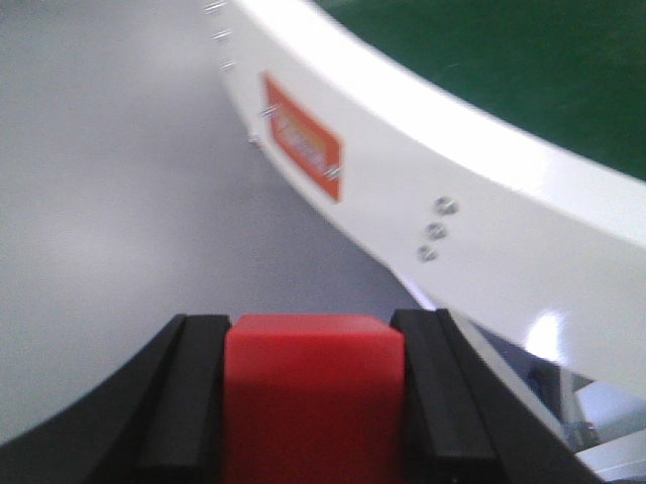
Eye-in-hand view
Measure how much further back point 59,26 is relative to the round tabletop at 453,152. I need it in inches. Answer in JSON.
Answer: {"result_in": 53.0}
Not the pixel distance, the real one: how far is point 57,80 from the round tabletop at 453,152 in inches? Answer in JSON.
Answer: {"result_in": 61.6}
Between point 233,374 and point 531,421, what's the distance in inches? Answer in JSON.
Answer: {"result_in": 2.1}
